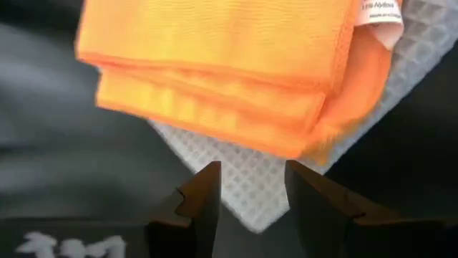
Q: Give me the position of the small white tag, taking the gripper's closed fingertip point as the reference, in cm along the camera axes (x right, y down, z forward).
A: (5.1, -6.5, -1.6)
